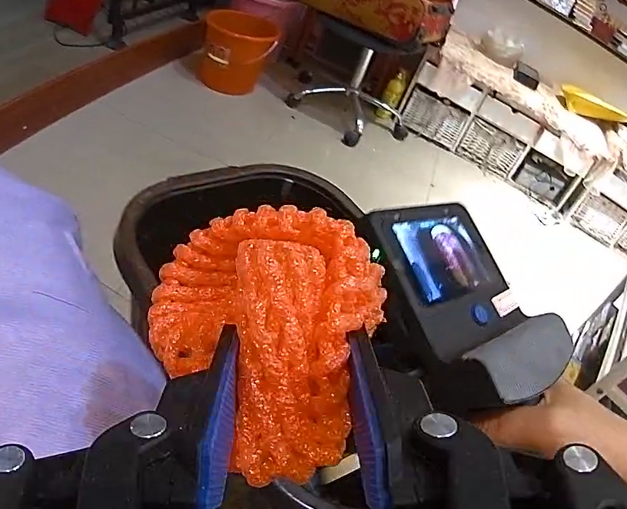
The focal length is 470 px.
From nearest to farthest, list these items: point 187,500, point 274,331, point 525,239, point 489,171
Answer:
point 187,500
point 274,331
point 525,239
point 489,171

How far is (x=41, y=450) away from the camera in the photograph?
154 millimetres

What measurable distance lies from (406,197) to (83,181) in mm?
1019

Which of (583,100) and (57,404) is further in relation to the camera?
(583,100)

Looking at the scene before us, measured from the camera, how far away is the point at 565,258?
1680 millimetres

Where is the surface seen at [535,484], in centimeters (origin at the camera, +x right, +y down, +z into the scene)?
(3.8, 4.0, 6.8)

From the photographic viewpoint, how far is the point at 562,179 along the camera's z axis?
1.818m

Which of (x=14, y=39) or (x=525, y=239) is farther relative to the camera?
(x=525, y=239)

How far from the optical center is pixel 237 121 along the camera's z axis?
5.110ft

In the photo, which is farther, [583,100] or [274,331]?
[583,100]

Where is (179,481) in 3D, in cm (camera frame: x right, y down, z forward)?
(-2.1, 3.7, 6.8)

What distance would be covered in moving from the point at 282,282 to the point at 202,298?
0.026 meters

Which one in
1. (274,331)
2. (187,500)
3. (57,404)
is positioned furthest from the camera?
(57,404)

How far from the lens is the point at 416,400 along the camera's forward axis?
90 millimetres

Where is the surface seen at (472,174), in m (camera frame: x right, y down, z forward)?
(0.666, -0.324, 1.866)

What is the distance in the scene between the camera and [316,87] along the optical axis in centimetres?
188.1

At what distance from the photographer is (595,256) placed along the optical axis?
1.785 metres

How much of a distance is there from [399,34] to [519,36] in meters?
0.786

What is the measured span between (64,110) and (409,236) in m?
1.408

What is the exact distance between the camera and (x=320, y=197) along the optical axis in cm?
41.5

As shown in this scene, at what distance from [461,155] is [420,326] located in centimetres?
189.1

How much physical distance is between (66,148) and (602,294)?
1.935 meters

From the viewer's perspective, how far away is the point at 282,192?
42.0 cm
